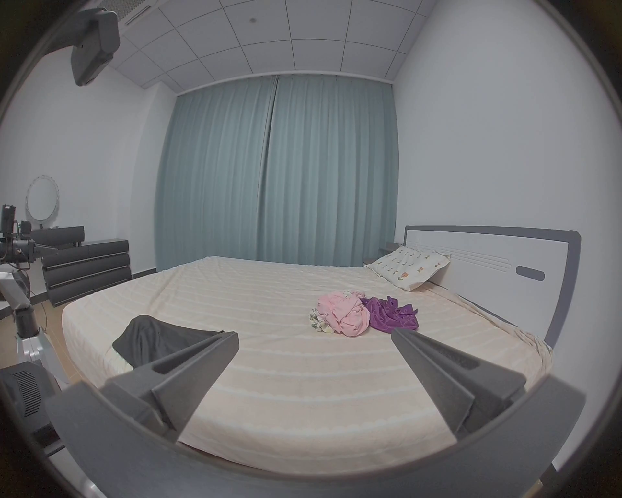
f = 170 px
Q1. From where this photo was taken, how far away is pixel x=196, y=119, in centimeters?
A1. Looks like 174.2 centimeters.

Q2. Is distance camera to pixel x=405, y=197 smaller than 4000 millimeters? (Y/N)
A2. Y.

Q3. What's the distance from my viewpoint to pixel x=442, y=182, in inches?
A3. About 41.8 inches.

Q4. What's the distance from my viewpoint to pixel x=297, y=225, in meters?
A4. About 1.907 meters.

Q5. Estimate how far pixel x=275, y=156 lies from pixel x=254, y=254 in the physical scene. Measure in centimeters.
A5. My estimate is 118.4 centimeters.

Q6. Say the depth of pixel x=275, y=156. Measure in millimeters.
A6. Maybe 1815 millimeters.

